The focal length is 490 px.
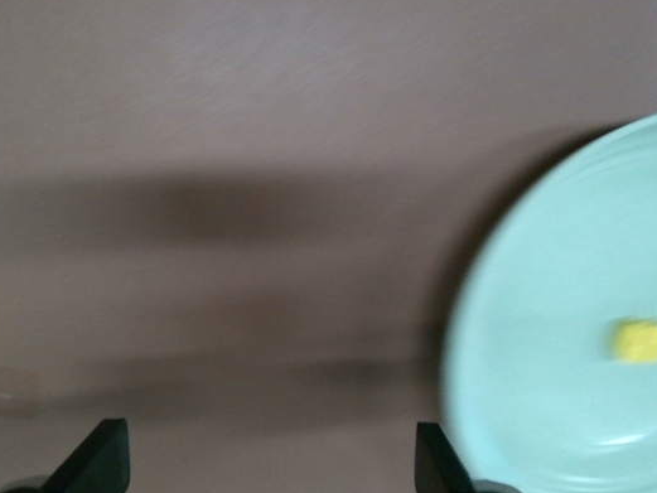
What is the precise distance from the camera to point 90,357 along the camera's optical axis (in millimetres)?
198

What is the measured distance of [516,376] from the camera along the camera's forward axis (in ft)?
0.713

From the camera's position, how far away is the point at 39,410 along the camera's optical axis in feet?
0.653

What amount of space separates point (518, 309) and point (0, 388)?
8.70 inches

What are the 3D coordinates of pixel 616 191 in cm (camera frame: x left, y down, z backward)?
(-12.0, -2.3, -20.7)

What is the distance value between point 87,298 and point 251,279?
6.7 cm

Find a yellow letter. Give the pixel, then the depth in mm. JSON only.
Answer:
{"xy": [639, 339], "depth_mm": 218}

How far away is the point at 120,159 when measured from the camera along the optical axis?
184 mm

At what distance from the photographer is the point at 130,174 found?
186mm

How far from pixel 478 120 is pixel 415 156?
0.029 m

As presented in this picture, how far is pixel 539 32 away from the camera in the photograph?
0.643ft

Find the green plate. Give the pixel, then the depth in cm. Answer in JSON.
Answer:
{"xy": [590, 368], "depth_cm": 22.3}

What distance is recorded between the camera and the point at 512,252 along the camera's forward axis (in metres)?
0.198

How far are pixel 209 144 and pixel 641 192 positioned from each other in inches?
7.07

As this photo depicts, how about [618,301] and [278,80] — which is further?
[618,301]

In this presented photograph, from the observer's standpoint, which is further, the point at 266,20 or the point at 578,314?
the point at 578,314

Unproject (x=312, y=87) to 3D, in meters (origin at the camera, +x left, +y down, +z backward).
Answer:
(0.006, -0.061, -0.188)

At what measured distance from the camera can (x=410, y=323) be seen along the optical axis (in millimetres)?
213
